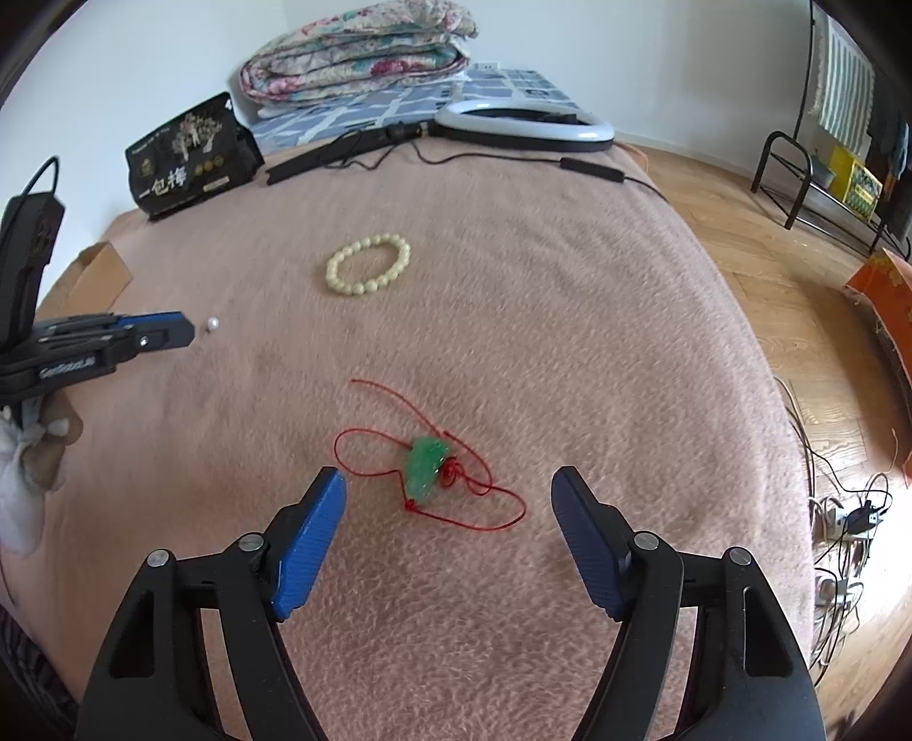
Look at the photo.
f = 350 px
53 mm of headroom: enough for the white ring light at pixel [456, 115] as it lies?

yes

